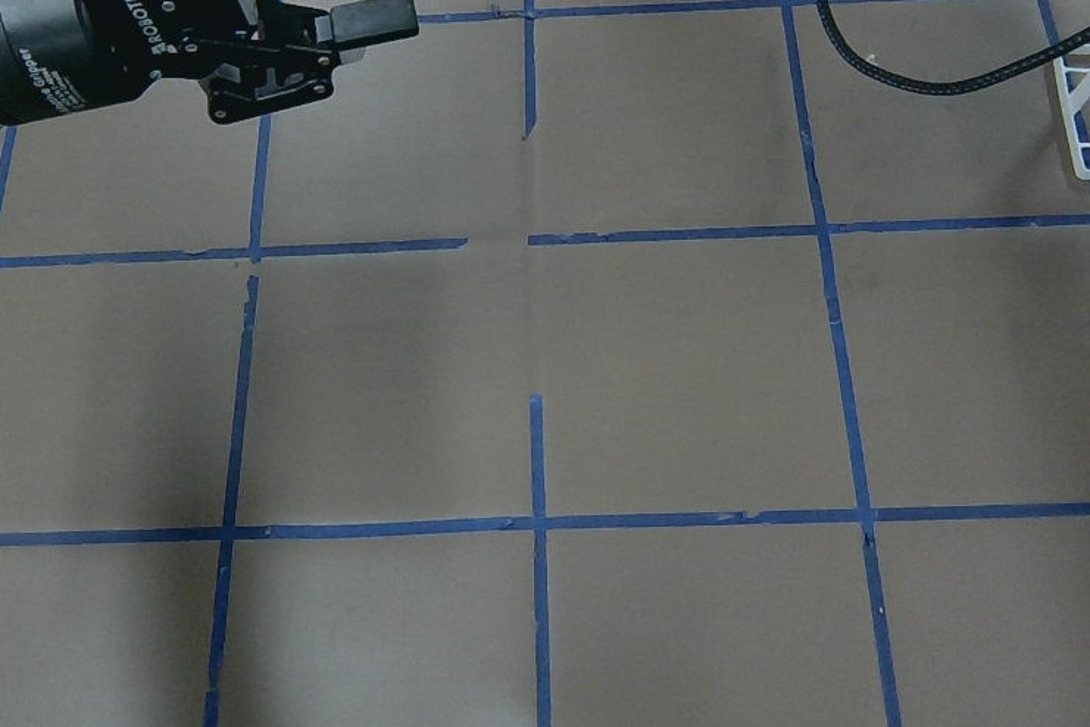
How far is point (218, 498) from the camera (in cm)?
80.8
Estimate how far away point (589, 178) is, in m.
0.907
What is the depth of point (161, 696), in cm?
74.8
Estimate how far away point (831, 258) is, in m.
0.863
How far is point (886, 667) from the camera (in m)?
0.732
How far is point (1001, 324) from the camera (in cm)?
83.1
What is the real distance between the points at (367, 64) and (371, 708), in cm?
55.7
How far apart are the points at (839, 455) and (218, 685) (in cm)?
49.6
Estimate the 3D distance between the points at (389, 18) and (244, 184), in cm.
49.7
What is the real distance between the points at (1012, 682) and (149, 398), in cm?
68.4
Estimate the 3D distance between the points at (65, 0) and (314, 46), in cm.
10.3
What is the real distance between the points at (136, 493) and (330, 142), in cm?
34.4
